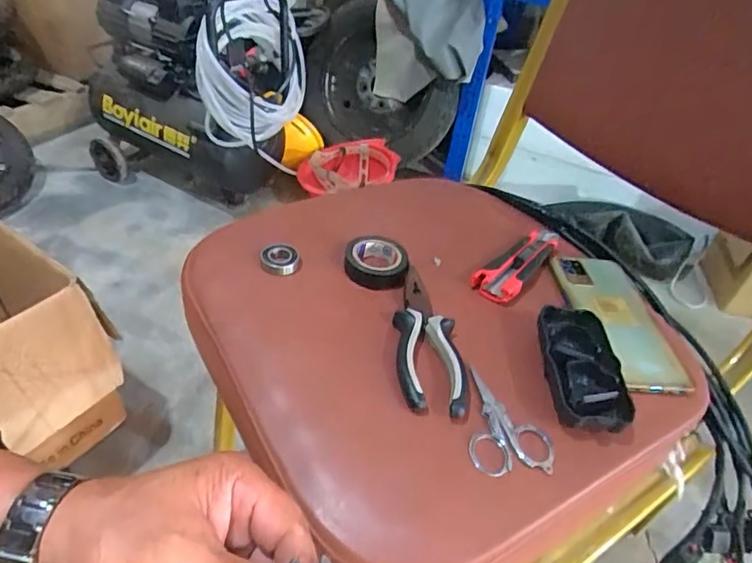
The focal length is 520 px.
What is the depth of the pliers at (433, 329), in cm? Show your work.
Edges: (410, 266), (462, 419)
Real size parallel to the image plane ~ 12.8 cm
Apparent size = sqrt((462 - 410)**2 + (419 - 266)**2) = 162 px
Depth = focal length * real size / apparent size = 520 * 12.8 / 162 = 41.1 cm
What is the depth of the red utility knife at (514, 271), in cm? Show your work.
Edges: (480, 294), (559, 238)
Real size parallel to the image plane ~ 9.5 cm
Apparent size = sqrt((559 - 480)**2 + (294 - 238)**2) = 97 px
Depth = focal length * real size / apparent size = 520 * 9.5 / 97 = 50.9 cm
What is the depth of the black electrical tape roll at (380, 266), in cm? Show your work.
Edges: (343, 263), (409, 263)
Real size parallel to the image plane ~ 5.9 cm
Apparent size = 409 - 343 = 66 px
Depth = focal length * real size / apparent size = 520 * 5.9 / 66 = 46.5 cm
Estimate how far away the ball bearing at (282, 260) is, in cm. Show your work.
Edges: (259, 260), (300, 260)
Real size parallel to the image plane ~ 3.6 cm
Apparent size = 300 - 259 = 41 px
Depth = focal length * real size / apparent size = 520 * 3.6 / 41 = 45.7 cm
